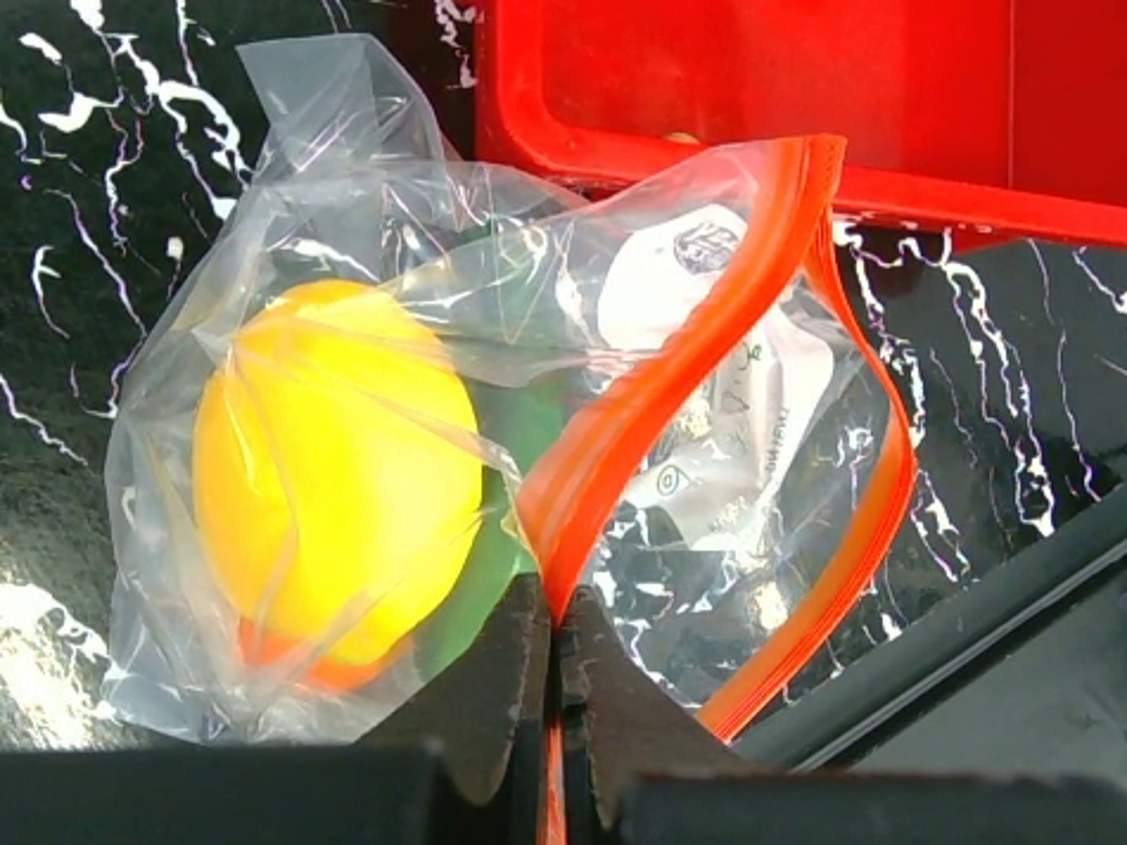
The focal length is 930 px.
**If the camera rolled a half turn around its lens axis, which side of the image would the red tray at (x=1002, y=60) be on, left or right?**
Left.

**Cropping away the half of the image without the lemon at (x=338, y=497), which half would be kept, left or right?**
Left.

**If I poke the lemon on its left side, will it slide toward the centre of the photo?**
Yes.

